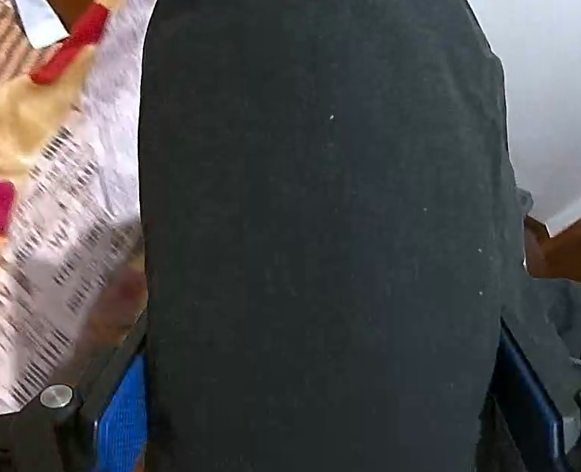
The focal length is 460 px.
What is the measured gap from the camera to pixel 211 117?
108 mm

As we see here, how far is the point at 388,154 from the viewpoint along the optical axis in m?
0.100

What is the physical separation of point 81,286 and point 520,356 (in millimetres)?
307

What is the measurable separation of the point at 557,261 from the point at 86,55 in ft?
7.721

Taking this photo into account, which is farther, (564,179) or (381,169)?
(564,179)

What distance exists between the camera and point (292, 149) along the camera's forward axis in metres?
0.101

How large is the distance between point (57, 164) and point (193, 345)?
0.300m

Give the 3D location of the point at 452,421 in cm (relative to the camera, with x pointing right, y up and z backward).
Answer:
(3.3, -4.0, -8.9)

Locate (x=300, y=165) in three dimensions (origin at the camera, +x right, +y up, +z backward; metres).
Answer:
(0.002, 0.015, -0.100)

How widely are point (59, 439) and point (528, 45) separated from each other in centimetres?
168.3

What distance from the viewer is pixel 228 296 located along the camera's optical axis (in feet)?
0.320

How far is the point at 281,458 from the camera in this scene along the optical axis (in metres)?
0.087

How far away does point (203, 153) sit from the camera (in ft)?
0.350

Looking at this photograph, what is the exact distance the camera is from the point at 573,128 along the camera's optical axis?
1.676m

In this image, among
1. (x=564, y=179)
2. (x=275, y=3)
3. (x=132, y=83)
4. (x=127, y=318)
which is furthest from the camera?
(x=564, y=179)

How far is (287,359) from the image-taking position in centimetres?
9.2

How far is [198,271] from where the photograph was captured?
0.101 m

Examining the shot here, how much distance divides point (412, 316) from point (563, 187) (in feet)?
7.660

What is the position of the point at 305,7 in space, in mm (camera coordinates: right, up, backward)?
(3, 58, -107)

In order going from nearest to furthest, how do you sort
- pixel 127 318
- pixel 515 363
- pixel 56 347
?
pixel 515 363 < pixel 56 347 < pixel 127 318

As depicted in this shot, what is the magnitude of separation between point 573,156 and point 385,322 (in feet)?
7.132

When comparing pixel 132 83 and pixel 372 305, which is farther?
pixel 132 83
